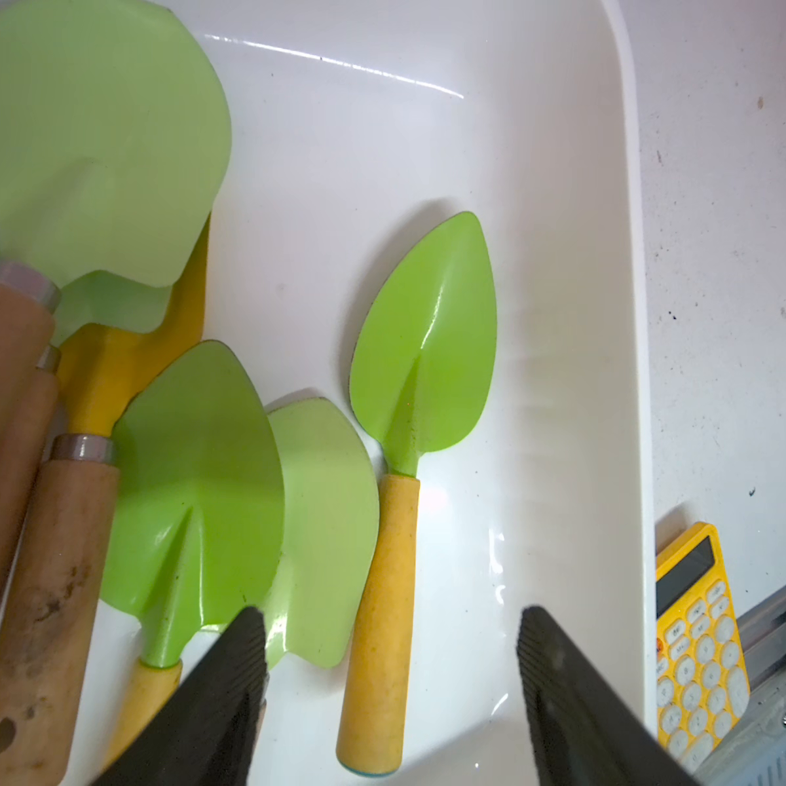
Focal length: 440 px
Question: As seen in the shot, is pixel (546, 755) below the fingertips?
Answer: Yes.

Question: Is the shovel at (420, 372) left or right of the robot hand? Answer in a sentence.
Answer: For the shovel at (420, 372), it's right.

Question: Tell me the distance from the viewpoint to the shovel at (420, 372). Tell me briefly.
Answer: Around 19.2 centimeters.

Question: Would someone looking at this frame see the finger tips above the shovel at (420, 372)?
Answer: No.

